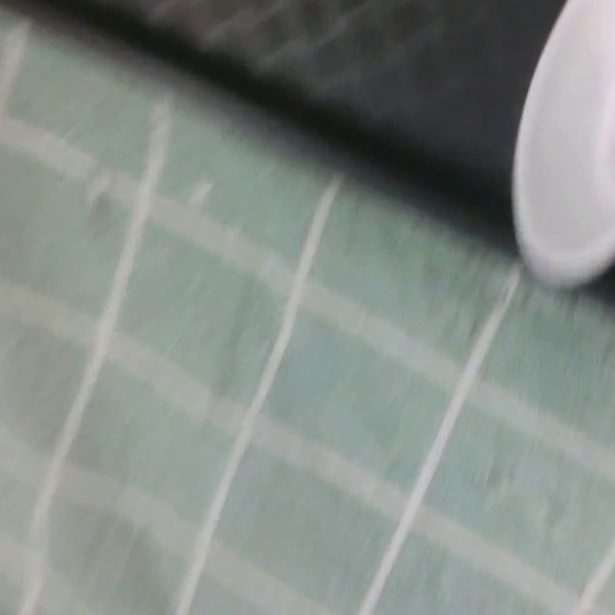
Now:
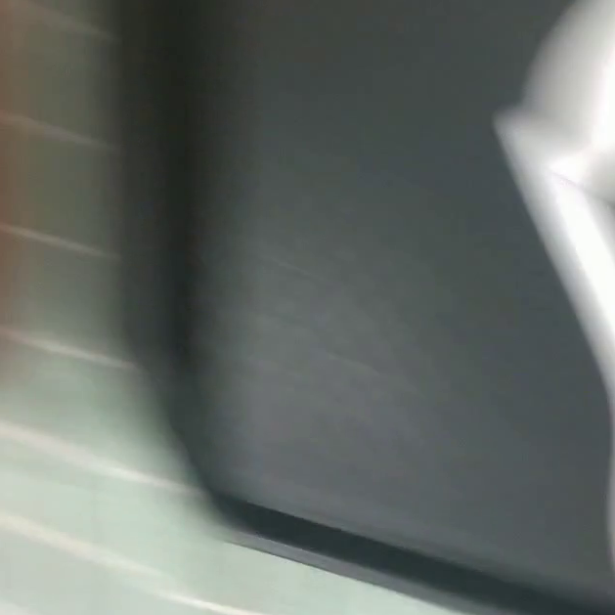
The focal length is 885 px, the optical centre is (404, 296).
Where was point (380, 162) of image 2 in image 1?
out of view
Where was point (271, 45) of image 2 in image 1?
out of view
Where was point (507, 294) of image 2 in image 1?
out of view
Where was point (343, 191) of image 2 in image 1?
out of view
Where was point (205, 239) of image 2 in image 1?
out of view
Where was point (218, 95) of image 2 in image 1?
out of view
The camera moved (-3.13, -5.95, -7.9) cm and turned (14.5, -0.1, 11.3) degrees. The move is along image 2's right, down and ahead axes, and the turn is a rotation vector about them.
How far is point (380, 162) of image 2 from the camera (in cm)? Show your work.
Same point in image 1: out of view, so can't triangulate
Estimated depth ≈ 27.1 cm
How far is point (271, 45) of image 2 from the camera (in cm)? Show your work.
Same point in image 1: out of view, so can't triangulate
Estimated depth ≈ 27.2 cm
